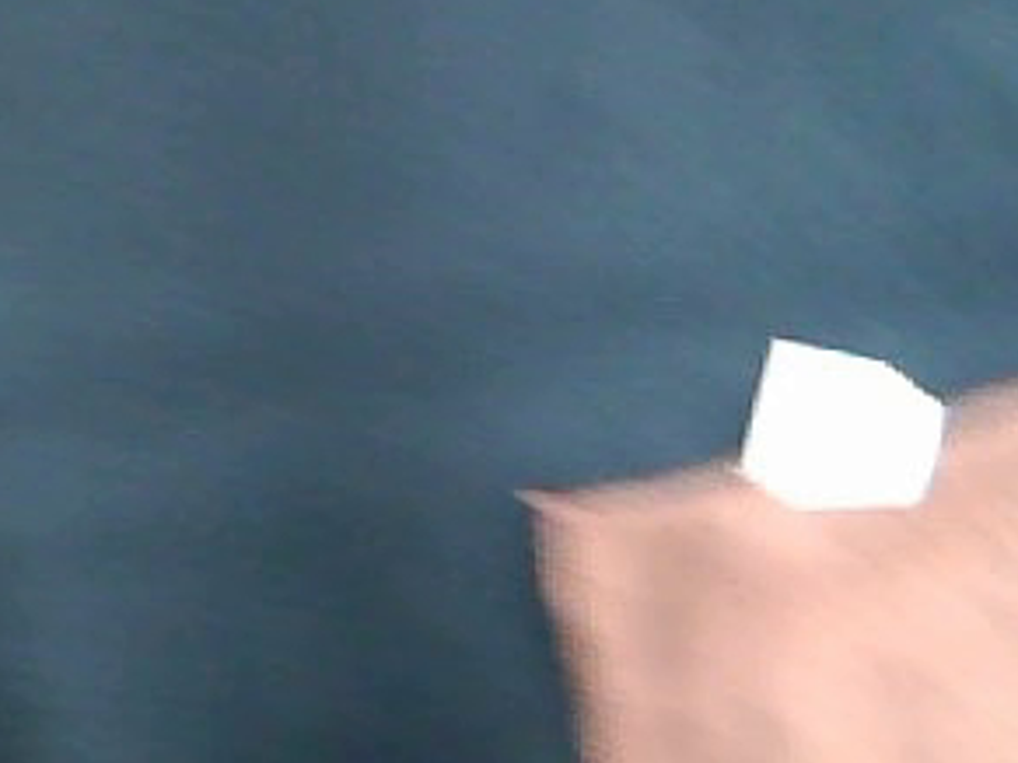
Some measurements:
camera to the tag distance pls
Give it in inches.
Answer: 16.4 inches
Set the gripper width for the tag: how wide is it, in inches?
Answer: 1.8 inches
